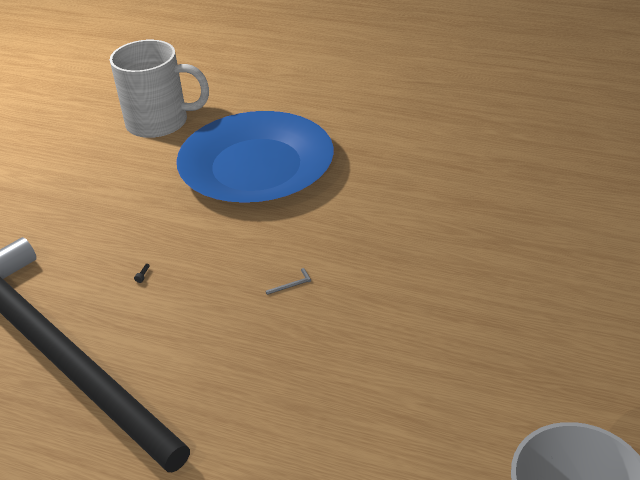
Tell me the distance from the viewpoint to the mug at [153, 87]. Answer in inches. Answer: 39.2 inches
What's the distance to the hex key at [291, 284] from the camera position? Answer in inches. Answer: 32.5 inches
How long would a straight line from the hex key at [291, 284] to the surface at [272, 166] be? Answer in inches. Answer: 7.8 inches
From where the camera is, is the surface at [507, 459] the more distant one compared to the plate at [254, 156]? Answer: No
